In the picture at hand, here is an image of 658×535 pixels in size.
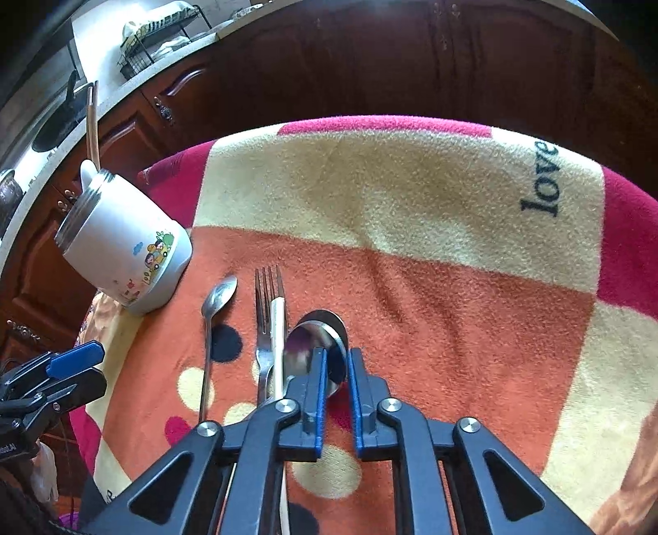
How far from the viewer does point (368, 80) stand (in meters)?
0.604

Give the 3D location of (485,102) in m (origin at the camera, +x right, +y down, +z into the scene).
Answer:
(0.452, -0.560, 0.484)

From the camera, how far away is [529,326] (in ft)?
0.344

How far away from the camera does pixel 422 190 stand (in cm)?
13.5

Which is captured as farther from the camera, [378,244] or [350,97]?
[350,97]

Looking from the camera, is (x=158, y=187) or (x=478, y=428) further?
(x=158, y=187)

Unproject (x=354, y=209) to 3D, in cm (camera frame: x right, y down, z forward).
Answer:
(1.5, -5.3, 15.7)

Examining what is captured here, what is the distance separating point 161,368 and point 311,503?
0.518 feet

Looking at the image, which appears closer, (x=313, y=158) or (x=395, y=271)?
(x=395, y=271)

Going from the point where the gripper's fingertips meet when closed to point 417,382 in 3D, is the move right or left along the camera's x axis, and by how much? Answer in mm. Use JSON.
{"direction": "right", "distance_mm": 42}

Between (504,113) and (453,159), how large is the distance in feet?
2.382

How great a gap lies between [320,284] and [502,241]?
113mm

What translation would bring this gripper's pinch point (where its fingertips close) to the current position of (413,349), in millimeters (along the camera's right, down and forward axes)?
(42, -7, -3)

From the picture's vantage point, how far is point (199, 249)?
217mm

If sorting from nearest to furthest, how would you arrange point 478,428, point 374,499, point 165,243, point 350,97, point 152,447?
point 478,428
point 374,499
point 152,447
point 165,243
point 350,97

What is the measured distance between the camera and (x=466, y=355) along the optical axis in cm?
11.4

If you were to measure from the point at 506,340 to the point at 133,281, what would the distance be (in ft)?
0.893

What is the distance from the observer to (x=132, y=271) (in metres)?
0.166

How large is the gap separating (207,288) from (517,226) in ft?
0.740

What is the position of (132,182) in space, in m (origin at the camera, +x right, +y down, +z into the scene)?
(-0.635, -0.351, 0.565)

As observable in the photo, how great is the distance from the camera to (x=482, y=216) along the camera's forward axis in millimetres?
120

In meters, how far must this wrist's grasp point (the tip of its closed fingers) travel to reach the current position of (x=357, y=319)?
0.029

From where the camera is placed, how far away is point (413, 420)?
7.2 centimetres

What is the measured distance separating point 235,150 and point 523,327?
0.263 metres

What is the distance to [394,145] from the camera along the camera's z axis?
0.138 m

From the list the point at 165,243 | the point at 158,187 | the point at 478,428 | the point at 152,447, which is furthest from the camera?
the point at 158,187

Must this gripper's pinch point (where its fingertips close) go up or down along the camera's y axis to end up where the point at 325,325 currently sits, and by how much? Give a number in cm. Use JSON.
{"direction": "up", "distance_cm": 2.0}
